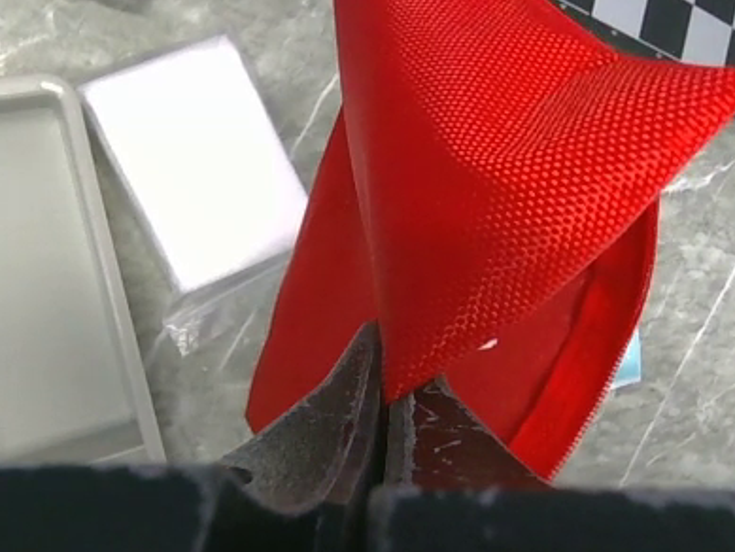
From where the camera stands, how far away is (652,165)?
95 mm

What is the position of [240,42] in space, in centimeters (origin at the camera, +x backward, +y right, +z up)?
(-33.8, -5.7, 10.6)

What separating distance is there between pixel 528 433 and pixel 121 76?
0.214 meters

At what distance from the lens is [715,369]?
477 millimetres

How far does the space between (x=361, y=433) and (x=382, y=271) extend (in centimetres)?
3.6

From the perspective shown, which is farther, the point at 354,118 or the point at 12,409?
the point at 12,409

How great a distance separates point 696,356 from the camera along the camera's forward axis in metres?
0.469

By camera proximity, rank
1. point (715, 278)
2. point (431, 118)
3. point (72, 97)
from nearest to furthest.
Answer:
point (431, 118) < point (72, 97) < point (715, 278)

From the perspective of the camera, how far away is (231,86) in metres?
0.318

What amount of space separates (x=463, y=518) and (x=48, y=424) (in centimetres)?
32.0

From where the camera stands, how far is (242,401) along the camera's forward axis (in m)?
0.352

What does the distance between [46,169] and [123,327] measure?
0.074 m

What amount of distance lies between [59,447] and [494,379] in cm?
20.7

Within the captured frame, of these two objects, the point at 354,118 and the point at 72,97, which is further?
the point at 72,97

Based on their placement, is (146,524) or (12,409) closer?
(146,524)

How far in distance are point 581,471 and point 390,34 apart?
0.364 meters

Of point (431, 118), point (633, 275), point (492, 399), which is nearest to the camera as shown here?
point (431, 118)

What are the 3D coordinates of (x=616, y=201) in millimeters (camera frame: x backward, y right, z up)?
(-97, 33, 10)

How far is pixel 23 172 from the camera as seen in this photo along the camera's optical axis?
0.306 metres

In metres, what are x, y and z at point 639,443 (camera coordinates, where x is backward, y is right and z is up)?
(-0.455, 0.171, -0.105)

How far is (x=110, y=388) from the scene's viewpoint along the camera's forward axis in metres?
0.326

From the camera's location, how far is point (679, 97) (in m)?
0.095

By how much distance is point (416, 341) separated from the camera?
0.108 meters
